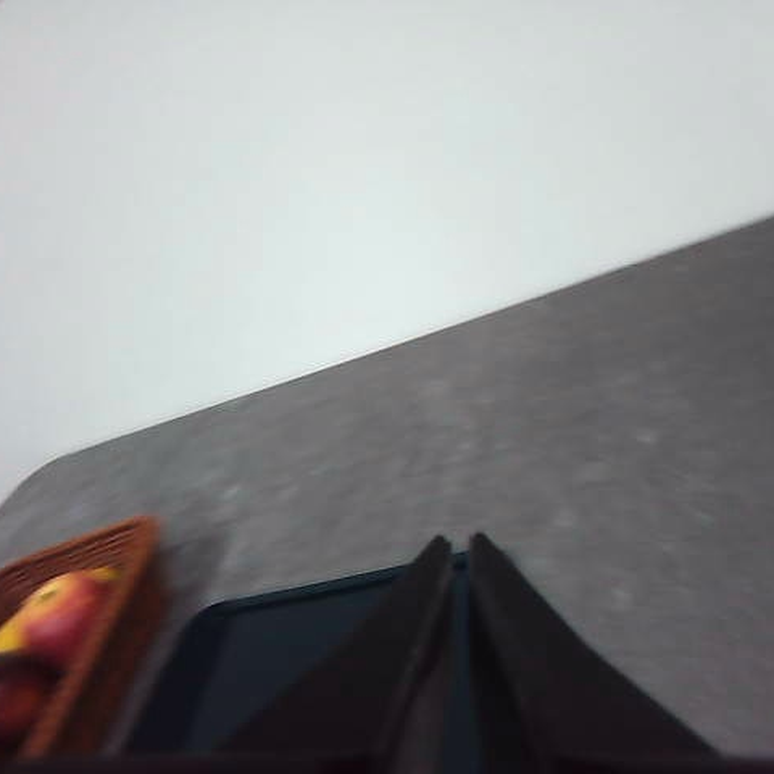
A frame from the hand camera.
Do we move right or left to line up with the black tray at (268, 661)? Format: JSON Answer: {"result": "left"}
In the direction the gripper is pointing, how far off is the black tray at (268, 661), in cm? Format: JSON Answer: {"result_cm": 29.0}
